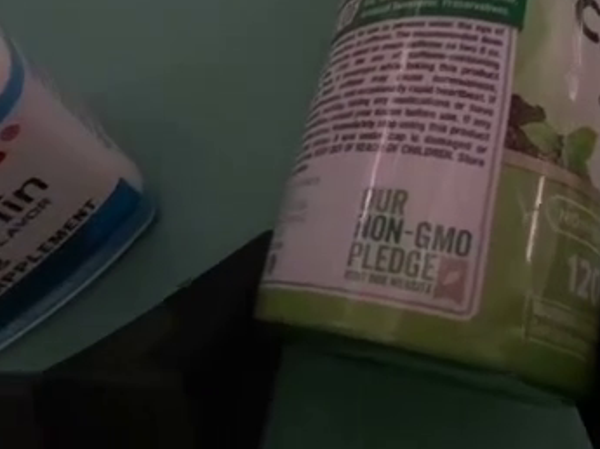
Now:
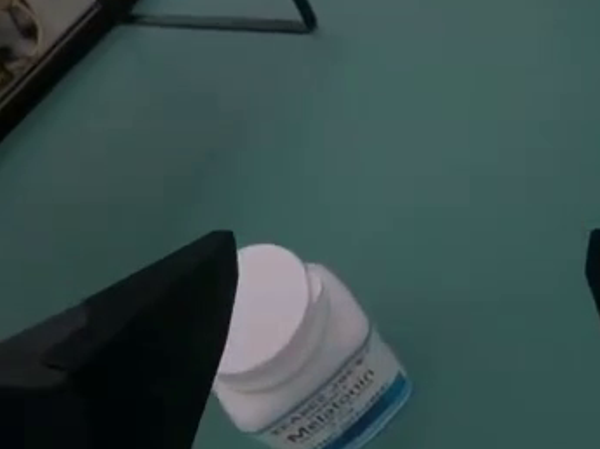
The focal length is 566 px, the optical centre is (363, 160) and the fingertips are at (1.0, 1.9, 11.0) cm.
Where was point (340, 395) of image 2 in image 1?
out of view
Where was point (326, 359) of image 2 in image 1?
out of view
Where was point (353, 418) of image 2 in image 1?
[11, 277]
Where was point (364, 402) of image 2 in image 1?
[33, 246]
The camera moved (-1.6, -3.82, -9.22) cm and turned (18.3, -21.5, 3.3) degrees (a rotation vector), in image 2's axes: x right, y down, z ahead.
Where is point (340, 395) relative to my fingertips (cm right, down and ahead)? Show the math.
In image 1: out of view, so can't triangulate
Depth by eye ≈ 16.7 cm
Right of the camera = (x - centre x) × depth / focal length = (340 - 363) × 16.7 / 566 = -0.7 cm
Down from the camera = (y - centre y) × depth / focal length = (395 - 160) × 16.7 / 566 = 6.9 cm
Offset = (right, down, depth) - fingertips = (-0.7, 6.9, 16.7) - (1.0, 1.9, 11.0) = (-1.7, 5.0, 5.7) cm
Between the fingers? no
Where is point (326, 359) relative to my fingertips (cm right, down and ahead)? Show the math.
In image 1: out of view, so can't triangulate
Depth by eye ≈ 15.7 cm
Right of the camera = (x - centre x) × depth / focal length = (326 - 363) × 15.7 / 566 = -1.0 cm
Down from the camera = (y - centre y) × depth / focal length = (359 - 160) × 15.7 / 566 = 5.5 cm
Offset = (right, down, depth) - fingertips = (-1.0, 5.5, 15.7) - (1.0, 1.9, 11.0) = (-2.0, 3.6, 4.7) cm
Between the fingers? no
